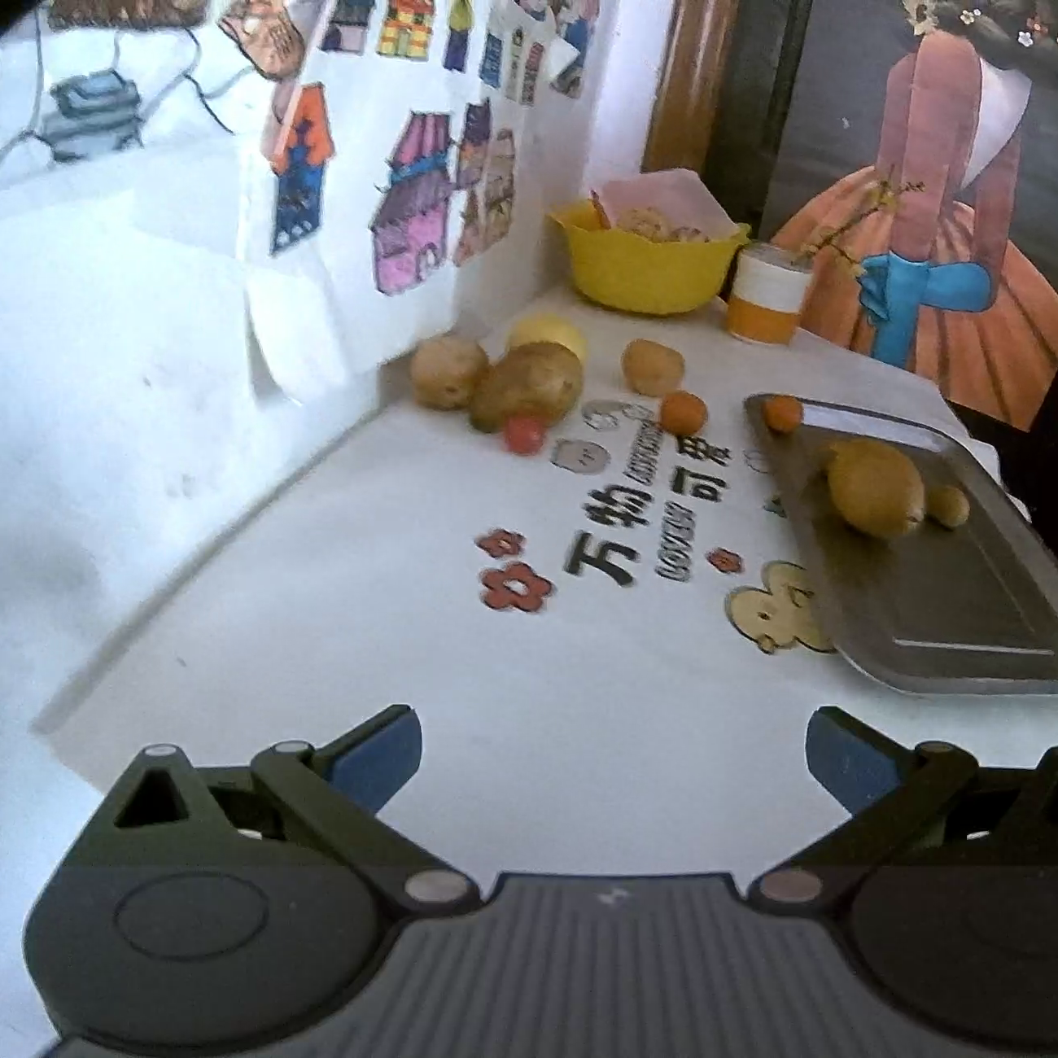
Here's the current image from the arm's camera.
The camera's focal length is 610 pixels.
The span of the tan round fruit @ (651, 365) from edge to edge is two inches.
The depth at the large yellow fruit @ (543, 325) is fifteen inches.
The straight-line distance between the white-and-orange cup @ (769, 291) and the small orange @ (683, 413) is eleven inches.
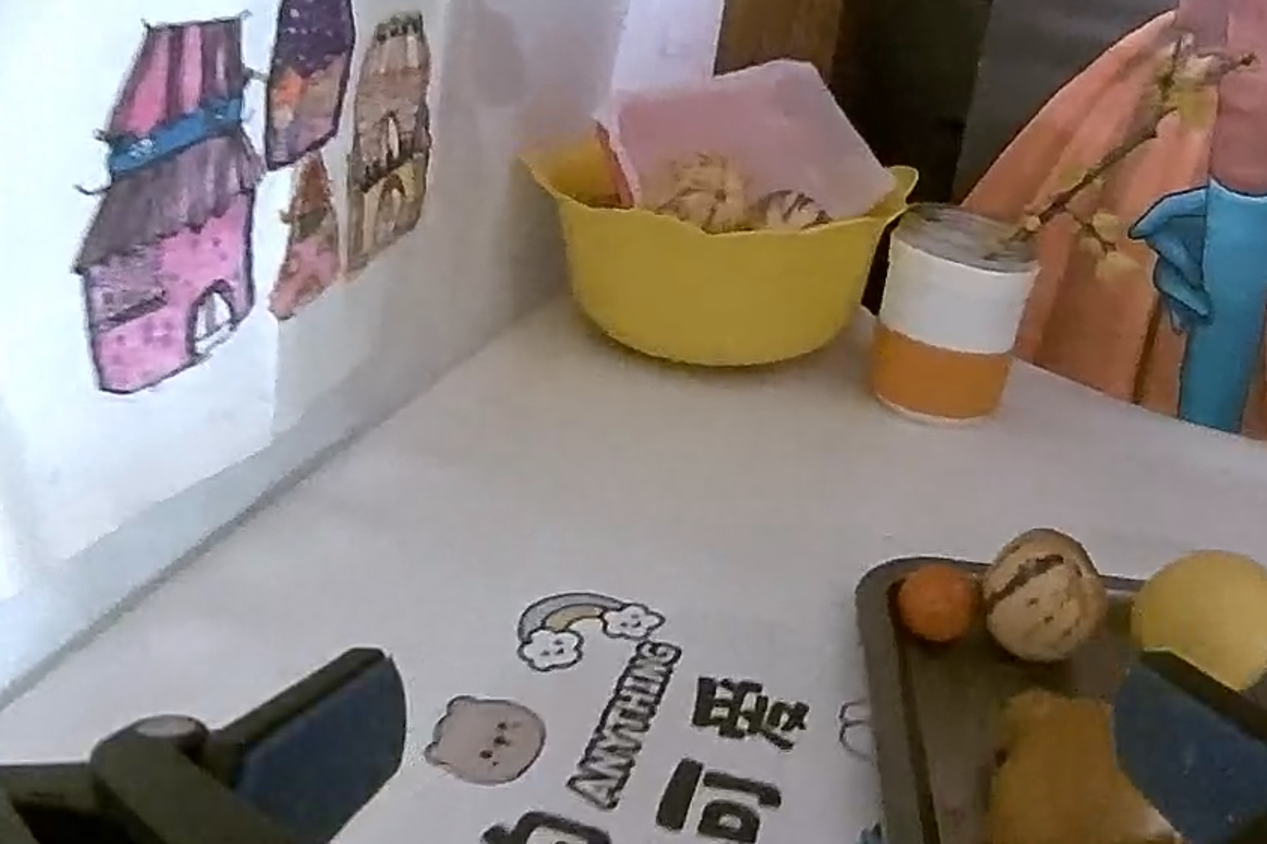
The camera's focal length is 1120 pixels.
The span of the orange-banded jar from edge to edge is three inches.
The depth at the orange-banded jar is twenty-three inches.
The straight-line distance between the tray @ (938, 700) and the yellow bowl @ (679, 293) is eleven inches.
